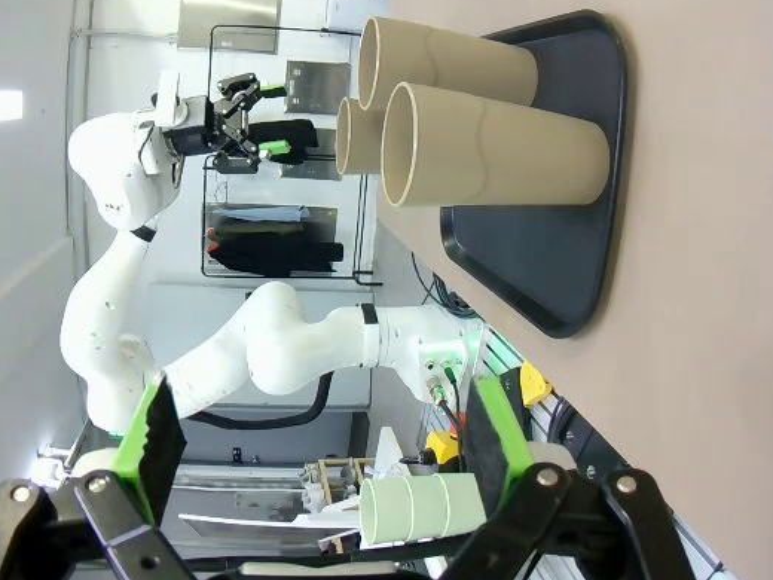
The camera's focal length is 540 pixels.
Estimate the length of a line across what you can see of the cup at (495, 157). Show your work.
Physical span: about 7.2 cm
Opposite edges: (495, 100), (495, 204)
Span in pixels = 204 - 100 = 104 px
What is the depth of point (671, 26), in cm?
27.7
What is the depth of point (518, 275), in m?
0.488
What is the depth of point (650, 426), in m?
0.291
